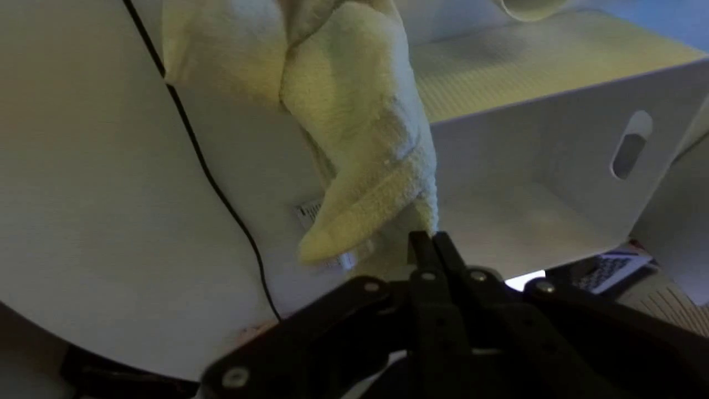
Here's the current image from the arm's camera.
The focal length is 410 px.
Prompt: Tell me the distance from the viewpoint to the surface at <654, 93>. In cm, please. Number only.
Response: 43

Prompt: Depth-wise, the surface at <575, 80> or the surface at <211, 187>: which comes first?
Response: surface at <575, 80>

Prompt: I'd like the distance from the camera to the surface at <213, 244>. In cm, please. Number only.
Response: 60

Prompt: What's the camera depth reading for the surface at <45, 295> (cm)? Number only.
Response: 60

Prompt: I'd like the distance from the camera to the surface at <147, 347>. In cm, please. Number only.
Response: 74

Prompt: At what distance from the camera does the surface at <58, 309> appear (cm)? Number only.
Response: 62

